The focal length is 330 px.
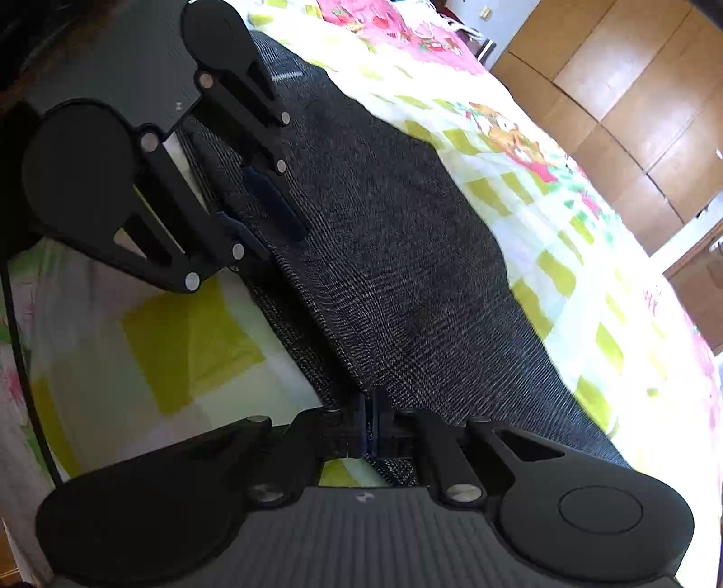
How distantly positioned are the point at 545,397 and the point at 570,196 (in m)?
0.498

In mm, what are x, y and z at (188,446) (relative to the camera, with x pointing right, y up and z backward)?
(-42, -32, -69)

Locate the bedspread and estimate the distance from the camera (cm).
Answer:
(565, 217), 42.9 cm

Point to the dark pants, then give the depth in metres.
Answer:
(398, 253), 0.203 metres

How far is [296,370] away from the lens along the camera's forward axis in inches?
5.60

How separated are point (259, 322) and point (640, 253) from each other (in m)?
0.911

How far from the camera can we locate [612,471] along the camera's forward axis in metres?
0.053

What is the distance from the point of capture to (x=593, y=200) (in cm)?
66.0

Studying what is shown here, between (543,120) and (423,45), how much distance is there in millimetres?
1375

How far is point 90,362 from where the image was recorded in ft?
0.332

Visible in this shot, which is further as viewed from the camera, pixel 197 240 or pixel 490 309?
pixel 490 309

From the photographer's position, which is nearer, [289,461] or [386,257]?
[289,461]

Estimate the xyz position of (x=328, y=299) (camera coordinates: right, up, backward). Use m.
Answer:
(-0.017, 0.007, -0.162)

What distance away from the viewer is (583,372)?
23.9 cm

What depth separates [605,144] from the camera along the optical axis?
4.816ft

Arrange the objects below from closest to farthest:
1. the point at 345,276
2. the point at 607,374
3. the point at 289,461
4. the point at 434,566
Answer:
the point at 434,566, the point at 289,461, the point at 345,276, the point at 607,374

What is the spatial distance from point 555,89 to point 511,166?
1914 millimetres

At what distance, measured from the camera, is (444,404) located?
0.149m

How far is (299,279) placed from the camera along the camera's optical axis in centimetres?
15.8
